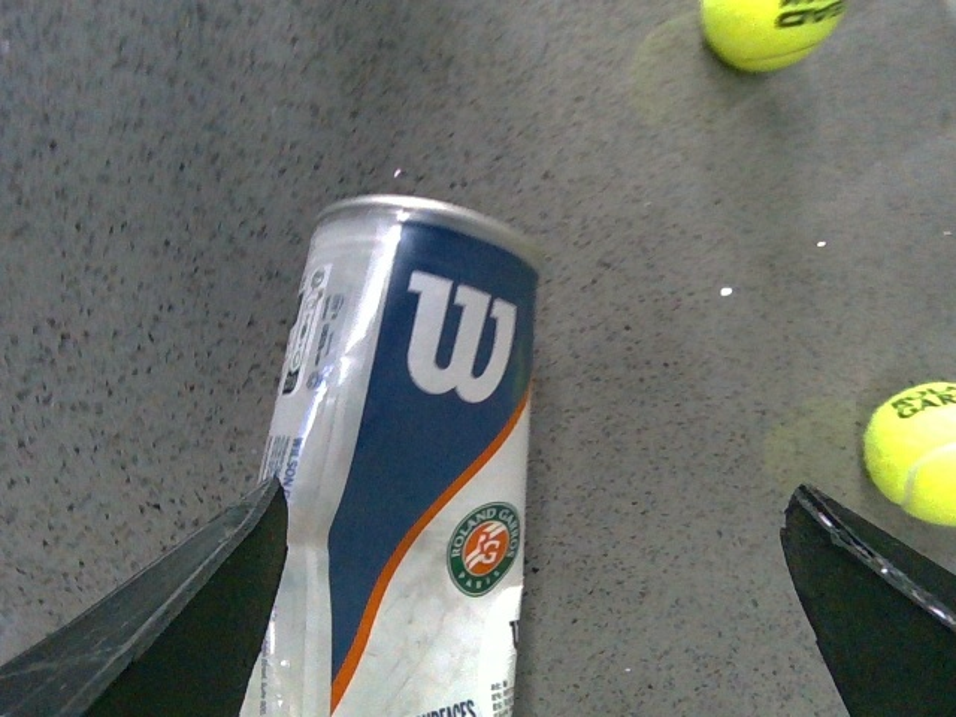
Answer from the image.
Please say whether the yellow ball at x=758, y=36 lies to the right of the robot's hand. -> yes
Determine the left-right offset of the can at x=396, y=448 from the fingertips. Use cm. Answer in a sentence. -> The left/right gap between the gripper fingers and the can at x=396, y=448 measures 3 centimeters left.
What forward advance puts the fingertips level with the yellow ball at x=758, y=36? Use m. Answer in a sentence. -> The approach-axis offset between the TCP and the yellow ball at x=758, y=36 is 0.24 meters.
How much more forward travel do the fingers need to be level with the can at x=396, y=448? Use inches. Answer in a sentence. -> Depth-wise, along the approach, the can at x=396, y=448 lies in front of the fingers by 2 inches.
